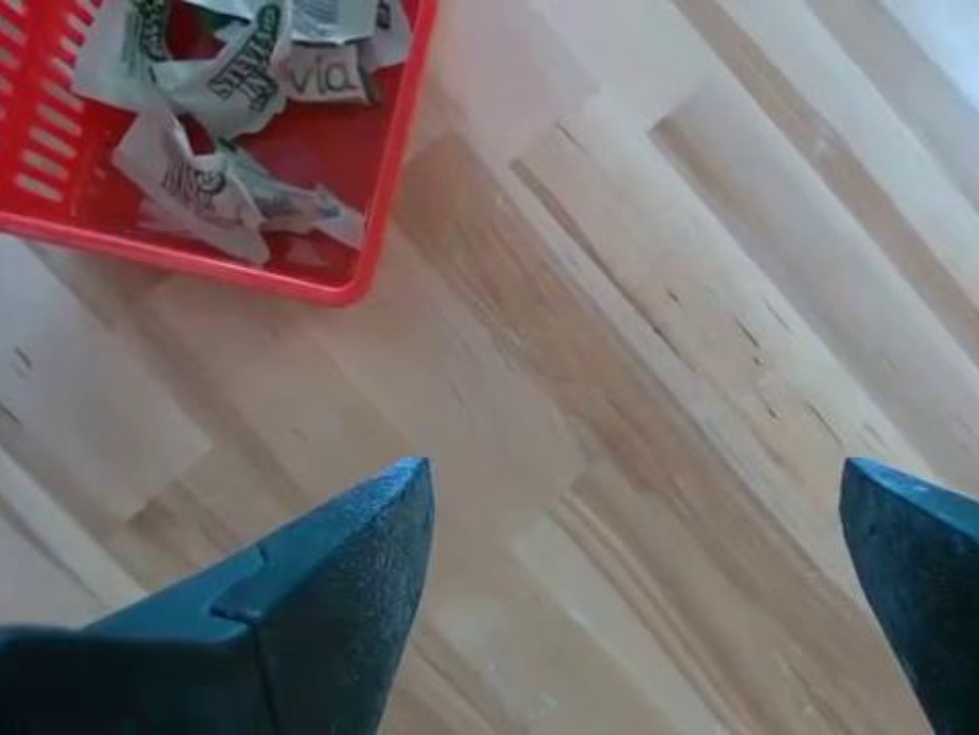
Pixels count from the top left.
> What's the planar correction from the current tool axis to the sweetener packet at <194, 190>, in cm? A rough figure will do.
13cm to the left, 4cm up
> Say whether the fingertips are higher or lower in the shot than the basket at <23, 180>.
lower
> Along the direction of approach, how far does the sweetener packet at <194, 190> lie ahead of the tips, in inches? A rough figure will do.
4in
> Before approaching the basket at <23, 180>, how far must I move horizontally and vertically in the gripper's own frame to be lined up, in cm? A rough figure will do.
17cm to the left, 4cm up
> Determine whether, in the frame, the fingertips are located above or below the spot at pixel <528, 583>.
above
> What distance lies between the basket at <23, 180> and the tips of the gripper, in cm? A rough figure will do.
20cm
